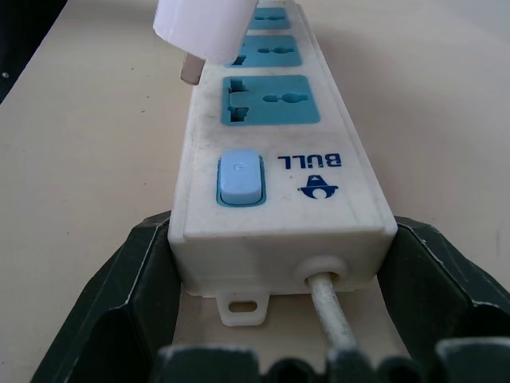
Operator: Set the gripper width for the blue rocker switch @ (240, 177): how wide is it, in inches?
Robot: I'd say 0.4 inches.
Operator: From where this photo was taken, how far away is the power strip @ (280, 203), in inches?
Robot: It's roughly 3.1 inches from the lens.
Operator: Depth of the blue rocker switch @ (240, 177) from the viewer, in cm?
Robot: About 8.0 centimeters from the camera.
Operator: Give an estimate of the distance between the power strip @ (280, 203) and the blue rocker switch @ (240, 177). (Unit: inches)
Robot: Close to 0.5 inches.
